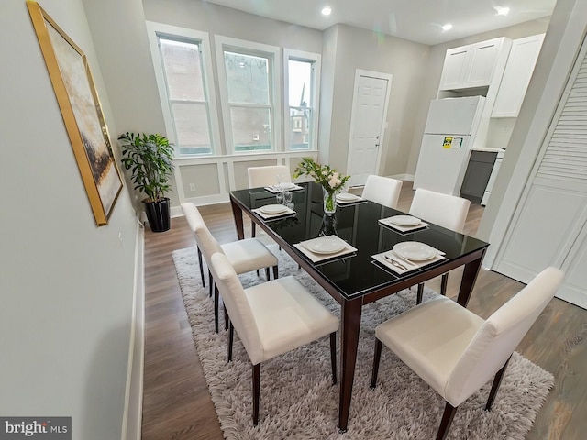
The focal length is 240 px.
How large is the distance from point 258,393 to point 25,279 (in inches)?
37.8

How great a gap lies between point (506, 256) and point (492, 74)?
3.18 m

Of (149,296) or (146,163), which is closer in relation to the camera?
(149,296)

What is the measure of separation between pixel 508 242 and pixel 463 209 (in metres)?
1.10

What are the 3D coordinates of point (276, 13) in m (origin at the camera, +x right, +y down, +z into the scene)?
(-0.24, -2.96, 3.39)

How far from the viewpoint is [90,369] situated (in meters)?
0.79

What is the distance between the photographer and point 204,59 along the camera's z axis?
3.28 meters

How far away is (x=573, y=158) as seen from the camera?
175 centimetres

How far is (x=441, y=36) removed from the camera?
4309 millimetres

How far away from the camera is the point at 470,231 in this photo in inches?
123

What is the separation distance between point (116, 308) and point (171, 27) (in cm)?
345

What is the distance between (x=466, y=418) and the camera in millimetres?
1126

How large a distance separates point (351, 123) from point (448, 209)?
3.50 metres

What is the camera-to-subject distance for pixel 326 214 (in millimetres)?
1660

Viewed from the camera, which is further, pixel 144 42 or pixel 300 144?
pixel 300 144

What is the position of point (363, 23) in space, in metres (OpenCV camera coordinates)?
(1.13, -3.17, 3.82)

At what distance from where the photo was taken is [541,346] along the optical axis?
1515mm

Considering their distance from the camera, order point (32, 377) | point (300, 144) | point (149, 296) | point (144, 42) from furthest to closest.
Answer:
1. point (300, 144)
2. point (144, 42)
3. point (149, 296)
4. point (32, 377)

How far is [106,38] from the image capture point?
252 cm

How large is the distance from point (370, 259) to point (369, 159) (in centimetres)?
448

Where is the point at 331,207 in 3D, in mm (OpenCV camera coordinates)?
(262, -85, 1634)

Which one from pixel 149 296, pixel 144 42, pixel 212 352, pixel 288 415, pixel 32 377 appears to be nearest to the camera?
pixel 32 377

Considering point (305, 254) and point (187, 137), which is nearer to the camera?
point (305, 254)
